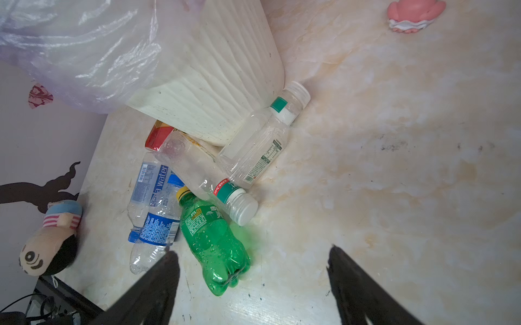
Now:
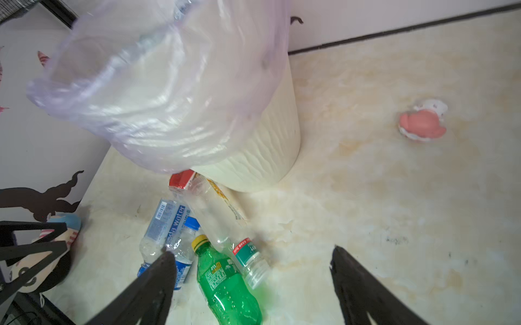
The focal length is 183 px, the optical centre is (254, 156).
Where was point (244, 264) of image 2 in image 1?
[226, 202]
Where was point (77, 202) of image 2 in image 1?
[79, 192]
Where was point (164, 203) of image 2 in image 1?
[145, 165]
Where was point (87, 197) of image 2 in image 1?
[85, 184]
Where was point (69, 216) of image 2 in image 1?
[68, 202]
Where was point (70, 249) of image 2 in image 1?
[76, 234]
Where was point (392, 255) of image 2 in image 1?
[389, 164]
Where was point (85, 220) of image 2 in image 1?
[86, 205]
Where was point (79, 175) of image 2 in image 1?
[76, 166]
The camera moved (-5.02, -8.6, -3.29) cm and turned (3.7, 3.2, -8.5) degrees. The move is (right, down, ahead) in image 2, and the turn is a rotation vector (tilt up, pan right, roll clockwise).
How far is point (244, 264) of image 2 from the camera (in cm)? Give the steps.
Same point in image 1: (226, 202)
Lens distortion: small, but non-square pixels can throw off triangulation
Depth ≈ 28.8 cm
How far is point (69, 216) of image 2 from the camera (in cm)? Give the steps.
Same point in image 1: (68, 202)
Lens distortion: small
With the camera's turn undone = (68, 202) rotated by (-3.7, -3.2, 8.5) degrees = (37, 187)
Parallax in x = 37 − 69 = -32 px
Pixels from centre = 37 − 254 = -217 px
Depth = (focal length × move right − pixels from centre × move ahead) ÷ parallax = (183 × (-5.02) − (-217) × (-3.29)) ÷ (-32) = (-918.66 − 713.93) ÷ (-32) = -1632.59 ÷ (-32) = 51.0 cm
